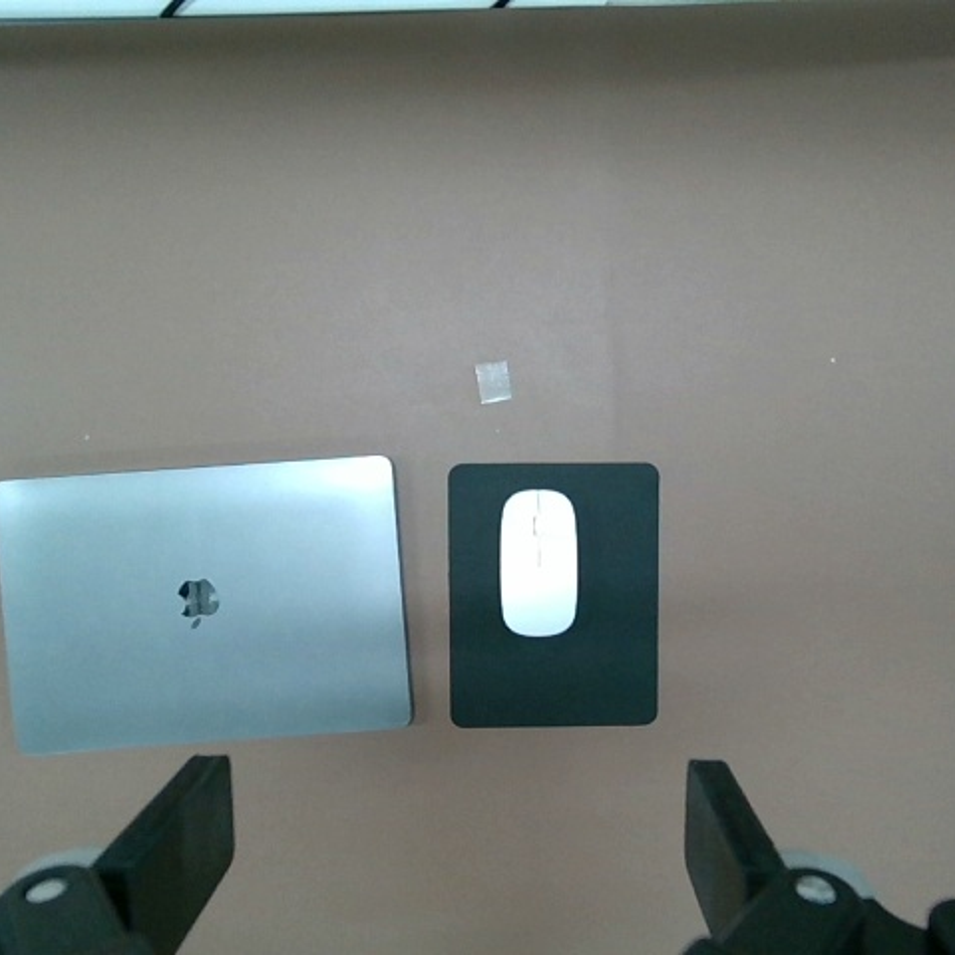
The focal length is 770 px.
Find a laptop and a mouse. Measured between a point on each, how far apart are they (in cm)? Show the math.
Laptop: pixel (195, 605), depth ≈ 58.8 cm
Mouse: pixel (536, 522), depth ≈ 60.0 cm
Difference in the image plane ≈ 26.8 cm
Depth difference = 60.0 - 58.8 = 1.2 cm
Straight-line distance = √(difference in the image plane² + depth difference²) = √(26.8² + 1.2²) = 26.8 cm
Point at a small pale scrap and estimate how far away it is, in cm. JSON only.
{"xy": [492, 373], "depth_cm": 59.6}
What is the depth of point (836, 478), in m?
0.606
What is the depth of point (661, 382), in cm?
59.9
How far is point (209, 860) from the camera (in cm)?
14.2
